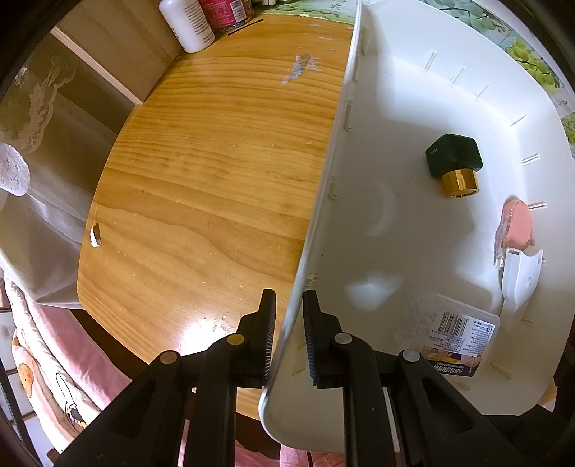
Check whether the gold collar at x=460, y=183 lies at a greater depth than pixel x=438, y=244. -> No
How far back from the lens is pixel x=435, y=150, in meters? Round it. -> 0.13 m
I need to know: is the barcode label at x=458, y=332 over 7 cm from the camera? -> Yes
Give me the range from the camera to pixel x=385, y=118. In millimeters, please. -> 162 mm
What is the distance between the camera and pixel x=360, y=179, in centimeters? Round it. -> 16 cm
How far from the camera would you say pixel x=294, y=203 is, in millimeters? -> 175 mm
